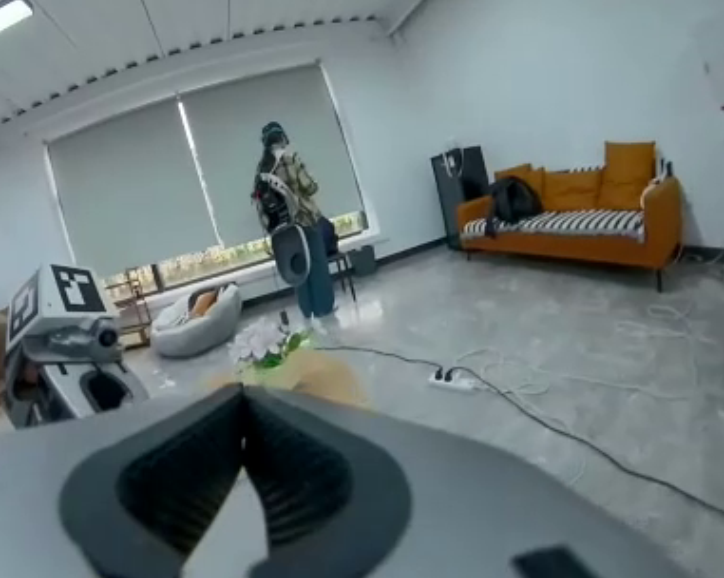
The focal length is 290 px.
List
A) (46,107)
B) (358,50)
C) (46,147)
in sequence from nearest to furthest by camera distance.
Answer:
(46,107)
(46,147)
(358,50)

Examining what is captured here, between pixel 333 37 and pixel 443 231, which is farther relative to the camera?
pixel 443 231

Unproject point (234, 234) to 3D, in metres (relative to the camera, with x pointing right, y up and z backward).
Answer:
(-1.460, 0.628, -3.068)

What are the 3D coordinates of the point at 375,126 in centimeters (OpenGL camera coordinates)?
(28.3, 204.1, -343.9)

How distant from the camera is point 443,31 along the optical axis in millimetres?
2649

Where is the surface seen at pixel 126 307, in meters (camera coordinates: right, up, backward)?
(-2.698, -0.305, -2.597)

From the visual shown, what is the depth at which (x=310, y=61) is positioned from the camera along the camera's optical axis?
299.5 cm

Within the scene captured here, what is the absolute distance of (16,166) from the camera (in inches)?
59.47

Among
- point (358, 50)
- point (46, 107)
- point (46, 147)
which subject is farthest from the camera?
point (358, 50)

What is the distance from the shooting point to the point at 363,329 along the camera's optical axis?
2213mm

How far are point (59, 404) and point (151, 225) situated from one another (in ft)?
11.109

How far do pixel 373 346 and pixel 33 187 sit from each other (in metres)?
4.107

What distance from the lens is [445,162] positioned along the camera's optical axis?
320.9cm

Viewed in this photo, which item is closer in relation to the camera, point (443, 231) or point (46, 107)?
point (46, 107)

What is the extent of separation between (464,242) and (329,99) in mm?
2345

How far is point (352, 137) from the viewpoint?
3357 mm

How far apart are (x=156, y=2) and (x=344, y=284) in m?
3.444

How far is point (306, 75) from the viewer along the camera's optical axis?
3026mm

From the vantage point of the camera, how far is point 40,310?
5.33 inches

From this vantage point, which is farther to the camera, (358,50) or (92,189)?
(358,50)

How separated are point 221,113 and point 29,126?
2457mm

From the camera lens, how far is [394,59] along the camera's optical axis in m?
3.345

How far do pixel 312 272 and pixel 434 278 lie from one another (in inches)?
47.42
